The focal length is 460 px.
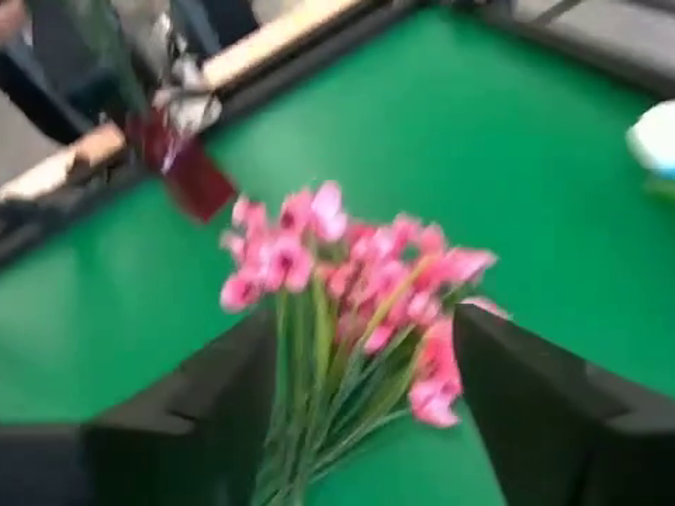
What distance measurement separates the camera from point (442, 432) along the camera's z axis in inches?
10.35

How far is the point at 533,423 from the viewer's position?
74 mm

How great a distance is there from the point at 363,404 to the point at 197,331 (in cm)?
15.9

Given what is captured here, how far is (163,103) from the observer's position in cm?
47.9

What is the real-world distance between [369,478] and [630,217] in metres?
0.232

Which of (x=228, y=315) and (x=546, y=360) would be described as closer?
(x=546, y=360)

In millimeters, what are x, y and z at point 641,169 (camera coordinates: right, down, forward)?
(208, -57, 321)

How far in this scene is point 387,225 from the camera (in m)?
0.365

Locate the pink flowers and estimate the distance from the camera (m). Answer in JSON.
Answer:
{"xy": [352, 295], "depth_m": 0.289}

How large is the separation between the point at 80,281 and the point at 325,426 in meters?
0.320

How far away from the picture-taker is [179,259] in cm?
42.2

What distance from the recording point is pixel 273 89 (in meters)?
0.525

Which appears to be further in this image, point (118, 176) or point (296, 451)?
point (118, 176)

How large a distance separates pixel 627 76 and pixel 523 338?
1.196 feet

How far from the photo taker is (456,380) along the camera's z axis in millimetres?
263

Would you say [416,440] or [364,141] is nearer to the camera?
[416,440]

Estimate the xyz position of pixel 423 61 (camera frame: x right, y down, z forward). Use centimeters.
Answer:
(8.9, -19.9, 47.6)

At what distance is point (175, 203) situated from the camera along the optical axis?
1.557 ft
